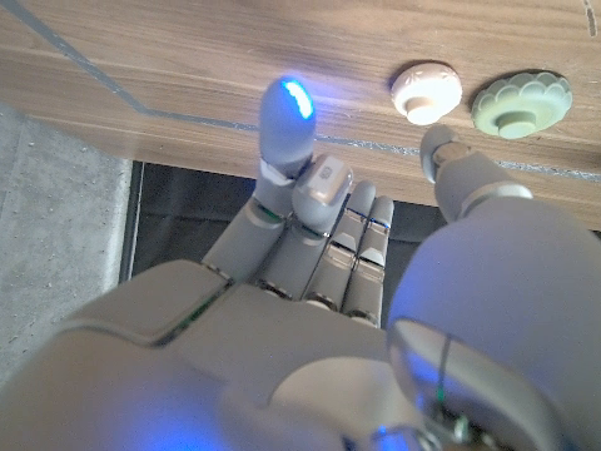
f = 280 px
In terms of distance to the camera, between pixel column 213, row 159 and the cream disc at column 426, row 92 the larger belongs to pixel column 213, row 159.
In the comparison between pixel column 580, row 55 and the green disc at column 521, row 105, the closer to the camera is pixel column 580, row 55.
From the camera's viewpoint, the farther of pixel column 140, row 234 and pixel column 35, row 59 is pixel column 140, row 234.
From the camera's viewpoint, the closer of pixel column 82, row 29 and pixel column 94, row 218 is pixel column 82, row 29.
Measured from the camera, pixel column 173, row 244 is 66.1cm away.
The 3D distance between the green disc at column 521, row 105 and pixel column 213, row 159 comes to 45.1cm.
